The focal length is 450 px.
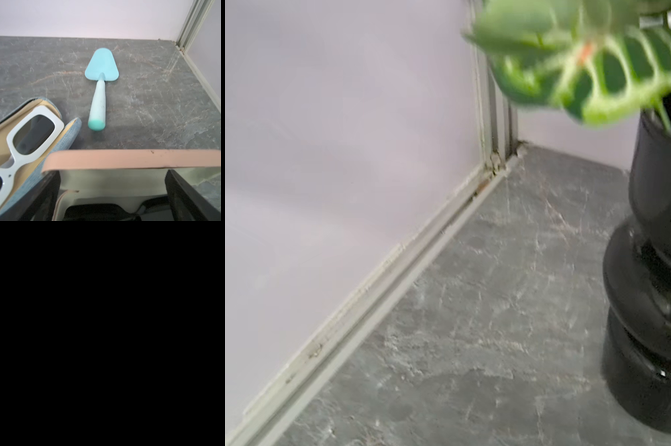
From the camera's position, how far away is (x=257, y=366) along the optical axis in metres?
0.353

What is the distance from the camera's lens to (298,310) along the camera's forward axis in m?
0.370

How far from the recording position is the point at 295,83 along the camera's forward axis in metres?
0.323

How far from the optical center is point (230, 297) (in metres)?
0.325

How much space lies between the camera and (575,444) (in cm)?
25.6

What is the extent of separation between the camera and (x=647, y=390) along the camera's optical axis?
0.236 metres

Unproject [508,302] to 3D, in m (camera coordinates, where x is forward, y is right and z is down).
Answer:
(0.343, 0.050, 0.058)

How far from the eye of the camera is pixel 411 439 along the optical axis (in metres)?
0.279

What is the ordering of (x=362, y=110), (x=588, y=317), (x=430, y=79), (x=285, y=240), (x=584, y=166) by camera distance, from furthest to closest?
1. (x=584, y=166)
2. (x=430, y=79)
3. (x=362, y=110)
4. (x=285, y=240)
5. (x=588, y=317)

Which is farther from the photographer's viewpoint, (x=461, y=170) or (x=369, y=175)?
(x=461, y=170)

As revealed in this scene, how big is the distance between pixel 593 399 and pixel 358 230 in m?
0.231

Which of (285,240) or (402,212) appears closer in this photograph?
(285,240)

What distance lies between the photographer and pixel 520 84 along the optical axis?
11.0 cm

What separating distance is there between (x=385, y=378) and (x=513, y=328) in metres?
0.093

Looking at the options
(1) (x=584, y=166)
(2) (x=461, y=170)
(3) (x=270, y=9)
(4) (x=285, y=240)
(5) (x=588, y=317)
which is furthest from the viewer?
(2) (x=461, y=170)

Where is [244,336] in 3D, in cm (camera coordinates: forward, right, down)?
(34.0, -13.5, 7.4)

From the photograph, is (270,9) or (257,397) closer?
(270,9)

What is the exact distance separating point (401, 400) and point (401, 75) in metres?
0.245

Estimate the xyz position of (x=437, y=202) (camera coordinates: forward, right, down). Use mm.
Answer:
(479, -6, -19)

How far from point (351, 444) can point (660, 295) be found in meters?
0.201

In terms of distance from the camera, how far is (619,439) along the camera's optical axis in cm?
25.3

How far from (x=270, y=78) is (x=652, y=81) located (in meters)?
0.263

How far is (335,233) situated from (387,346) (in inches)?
3.95
